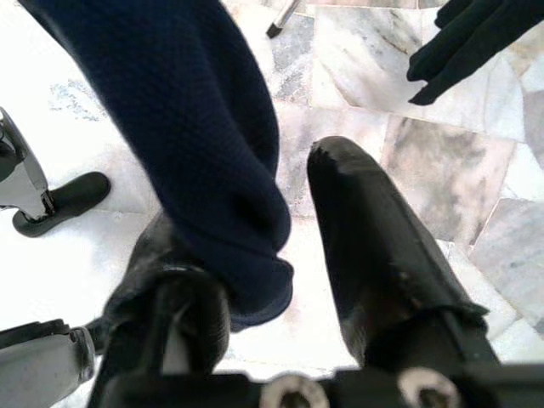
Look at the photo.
From point (508, 115), how far is point (71, 269)? I need it in centimetres. Digits only. 112
Ranking point (528, 122) and point (418, 359) by distance from the camera, which comes out farther? point (528, 122)
Depth reading at point (71, 269)? I need it in centimetres. Digits only. 65
Is the camera more than 40 centimeters away from point (412, 124)? Yes.
Where along the depth axis is point (297, 147), counting from the camera? I need it in centimetres. Digits only. 81
Estimate the distance between the camera and point (508, 115). I need it in centimetres. Digits only. 93
